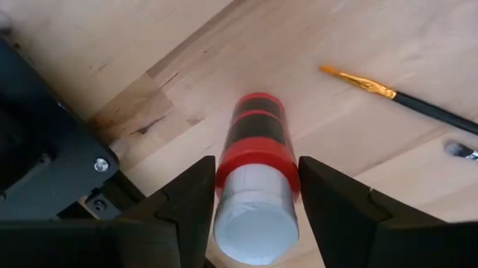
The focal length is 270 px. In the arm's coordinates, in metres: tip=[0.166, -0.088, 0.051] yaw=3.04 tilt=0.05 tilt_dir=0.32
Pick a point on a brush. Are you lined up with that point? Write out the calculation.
Brush: at (405, 96)
Going straight down, the gripper lands at: (258, 170)
Offset right in the image ≈ 0.087 m
Offset up in the image ≈ 0.016 m
Image right, in the arm's axes = (cos(yaw), sin(yaw)) = (cos(3.04), sin(3.04)) = (-0.995, 0.101)
Image up, in the arm's axes = (-sin(yaw), cos(yaw)) = (-0.101, -0.995)
Move = offset right · image right + offset up · image up = 0.087 · (-0.995, 0.101) + 0.016 · (-0.101, -0.995) = (-0.088, -0.007) m
Target = tip + move = (0.166, -0.088) + (-0.088, -0.007) = (0.078, -0.095) m
Length of the move = √((-0.088)² + (-0.007)²) = 0.088 m
Lined up (within 0.02 m)? 0.088 ≥ 0.02, so no
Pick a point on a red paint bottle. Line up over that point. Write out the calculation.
Red paint bottle: at (256, 158)
Going straight down, the gripper lands at: (258, 170)
Offset right in the image ≈ -0.001 m
Offset up in the image ≈ 0.012 m
Image right, in the arm's axes = (cos(yaw), sin(yaw)) = (cos(3.04), sin(3.04)) = (-0.995, 0.101)
Image up, in the arm's axes = (-sin(yaw), cos(yaw)) = (-0.101, -0.995)
Move = offset right · image right + offset up · image up = -0.001 · (-0.995, 0.101) + 0.012 · (-0.101, -0.995) = (0.000, -0.012) m
Target = tip + move = (0.166, -0.088) + (0.000, -0.012) = (0.166, -0.100) m
Length of the move = √(0.000² + (-0.012)²) = 0.012 m
Already lined up (within 0.02 m)? 0.012 < 0.02, so yes
